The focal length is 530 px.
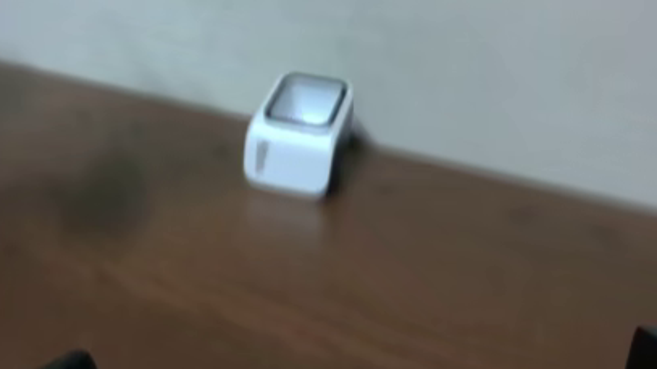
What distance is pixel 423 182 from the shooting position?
0.569m

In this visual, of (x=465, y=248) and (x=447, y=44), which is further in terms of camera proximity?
(x=447, y=44)

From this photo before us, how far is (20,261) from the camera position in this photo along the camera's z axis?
399mm

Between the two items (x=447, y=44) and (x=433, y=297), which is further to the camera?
(x=447, y=44)

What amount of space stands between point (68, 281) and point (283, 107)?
0.249 m

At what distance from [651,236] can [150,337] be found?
0.469 m

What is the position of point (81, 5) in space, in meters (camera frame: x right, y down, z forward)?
(-0.325, -0.236, 0.705)

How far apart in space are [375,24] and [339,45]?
4.9cm

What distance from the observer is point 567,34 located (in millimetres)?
515

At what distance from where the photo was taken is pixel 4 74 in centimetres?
76.1

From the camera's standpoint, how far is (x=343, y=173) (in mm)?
573

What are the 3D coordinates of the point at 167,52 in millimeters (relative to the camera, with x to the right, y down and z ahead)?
(-208, -171, 689)

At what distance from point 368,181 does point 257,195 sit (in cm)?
12.1

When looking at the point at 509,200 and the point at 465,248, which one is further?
the point at 509,200

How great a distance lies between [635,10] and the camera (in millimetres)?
486

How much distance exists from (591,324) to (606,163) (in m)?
0.237

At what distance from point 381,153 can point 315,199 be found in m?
0.141

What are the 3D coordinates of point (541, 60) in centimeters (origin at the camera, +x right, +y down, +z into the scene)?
(22.1, -12.8, 53.4)

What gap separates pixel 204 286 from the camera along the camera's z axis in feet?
1.279

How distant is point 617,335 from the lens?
37.4 centimetres

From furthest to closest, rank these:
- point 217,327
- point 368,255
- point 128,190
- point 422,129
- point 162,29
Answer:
point 162,29
point 422,129
point 128,190
point 368,255
point 217,327

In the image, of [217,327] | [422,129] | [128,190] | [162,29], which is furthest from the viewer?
[162,29]

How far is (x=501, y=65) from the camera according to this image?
550mm
